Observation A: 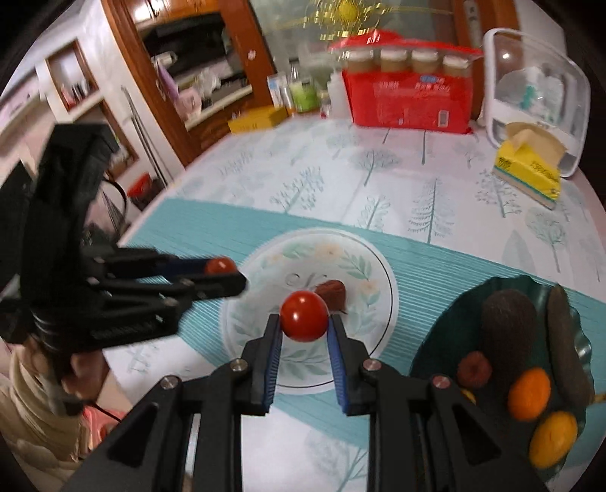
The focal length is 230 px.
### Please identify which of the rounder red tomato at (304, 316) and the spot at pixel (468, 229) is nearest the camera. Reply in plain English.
Between the rounder red tomato at (304, 316) and the spot at pixel (468, 229), the one that comes first in depth is the rounder red tomato at (304, 316).

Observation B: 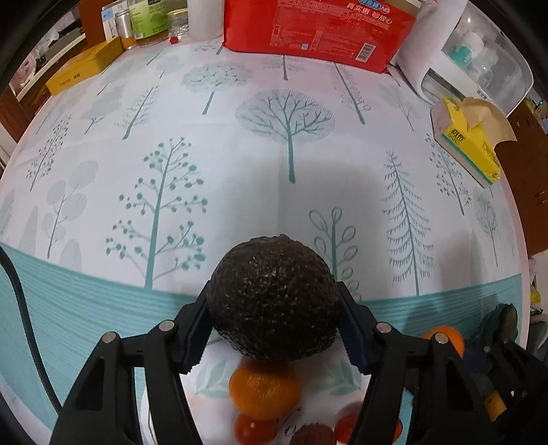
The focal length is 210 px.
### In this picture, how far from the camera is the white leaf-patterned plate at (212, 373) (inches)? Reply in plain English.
The picture puts the white leaf-patterned plate at (212, 373) at a depth of 4.3 inches.

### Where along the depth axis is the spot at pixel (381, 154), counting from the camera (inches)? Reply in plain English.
The camera depth at the spot at pixel (381, 154) is 7.2 inches.

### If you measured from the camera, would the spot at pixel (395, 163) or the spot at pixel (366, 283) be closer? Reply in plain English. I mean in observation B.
Of the spot at pixel (366, 283) and the spot at pixel (395, 163), the one nearer the lens is the spot at pixel (366, 283).

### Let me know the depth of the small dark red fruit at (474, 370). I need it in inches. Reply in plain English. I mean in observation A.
The small dark red fruit at (474, 370) lies at roughly 5.1 inches from the camera.

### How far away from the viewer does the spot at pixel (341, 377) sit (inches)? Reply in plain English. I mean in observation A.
Relative to the camera, the spot at pixel (341, 377) sits at a depth of 2.9 inches.

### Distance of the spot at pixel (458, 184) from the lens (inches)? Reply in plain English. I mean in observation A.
The z-distance from the camera to the spot at pixel (458, 184) is 11.5 inches.

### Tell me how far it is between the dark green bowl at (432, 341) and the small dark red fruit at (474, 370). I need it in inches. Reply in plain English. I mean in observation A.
In the real scene, the dark green bowl at (432, 341) and the small dark red fruit at (474, 370) are separated by 1.9 inches, point to point.

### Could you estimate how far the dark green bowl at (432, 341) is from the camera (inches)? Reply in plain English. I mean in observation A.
Looking through the camera, the dark green bowl at (432, 341) is about 6.4 inches away.

